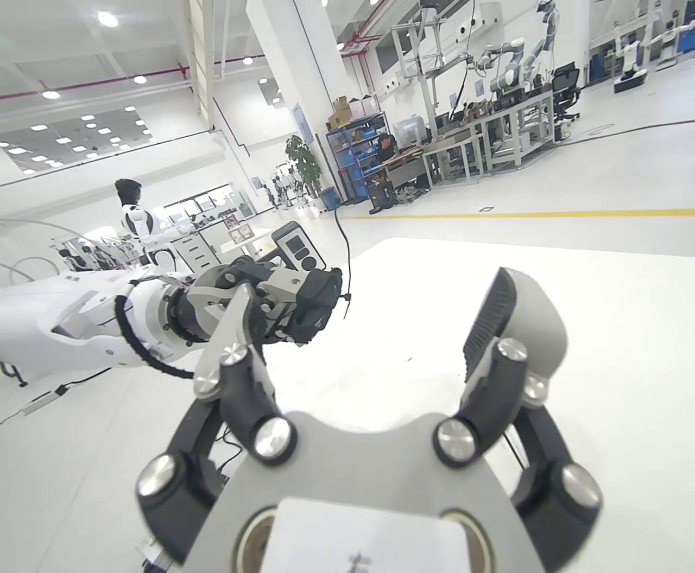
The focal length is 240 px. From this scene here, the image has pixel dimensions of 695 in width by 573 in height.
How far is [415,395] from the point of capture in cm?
32.7

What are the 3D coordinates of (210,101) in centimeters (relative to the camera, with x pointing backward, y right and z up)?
(-592.4, -386.7, 408.5)

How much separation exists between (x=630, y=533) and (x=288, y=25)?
19.983ft

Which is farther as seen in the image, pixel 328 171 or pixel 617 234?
pixel 328 171

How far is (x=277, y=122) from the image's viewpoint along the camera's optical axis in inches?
256.34

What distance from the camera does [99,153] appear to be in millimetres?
5395

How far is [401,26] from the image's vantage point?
11.286ft

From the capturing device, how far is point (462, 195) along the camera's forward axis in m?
3.320

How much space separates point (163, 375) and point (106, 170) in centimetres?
607.0

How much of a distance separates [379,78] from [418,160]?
11.881 ft

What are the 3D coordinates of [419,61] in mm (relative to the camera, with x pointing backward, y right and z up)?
(-3698, 781, 3158)

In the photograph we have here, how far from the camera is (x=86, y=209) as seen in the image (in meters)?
5.230

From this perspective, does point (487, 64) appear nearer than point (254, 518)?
No

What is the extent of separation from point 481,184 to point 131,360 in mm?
3837

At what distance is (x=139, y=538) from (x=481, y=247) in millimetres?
1692

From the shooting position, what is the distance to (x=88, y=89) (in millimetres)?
5066

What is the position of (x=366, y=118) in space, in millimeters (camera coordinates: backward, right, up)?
(-4569, -41, 2835)

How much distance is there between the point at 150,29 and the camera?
4.717 metres

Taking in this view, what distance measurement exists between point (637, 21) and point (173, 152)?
31.923ft

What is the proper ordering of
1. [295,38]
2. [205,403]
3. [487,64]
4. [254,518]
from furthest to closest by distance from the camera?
[295,38]
[487,64]
[205,403]
[254,518]

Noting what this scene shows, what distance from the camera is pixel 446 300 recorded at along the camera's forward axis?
0.475m

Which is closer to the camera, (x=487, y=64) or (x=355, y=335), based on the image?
(x=355, y=335)

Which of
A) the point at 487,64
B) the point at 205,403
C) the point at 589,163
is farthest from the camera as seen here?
the point at 487,64
